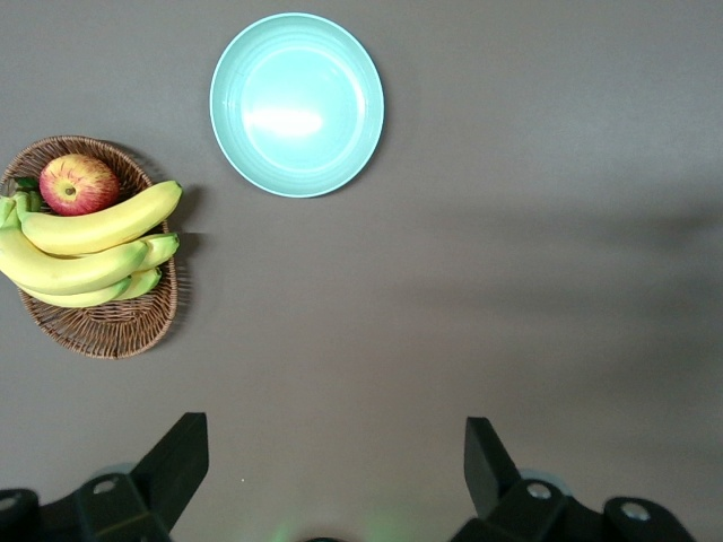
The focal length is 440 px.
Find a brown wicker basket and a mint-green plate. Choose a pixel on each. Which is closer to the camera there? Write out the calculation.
Brown wicker basket: at (114, 330), depth ≈ 57.8 cm
Mint-green plate: at (297, 96), depth ≈ 50.8 cm
Depths: 50.8 < 57.8
Closer: mint-green plate
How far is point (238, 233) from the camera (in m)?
0.556
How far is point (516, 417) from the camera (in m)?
0.616
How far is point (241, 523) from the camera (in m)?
0.671
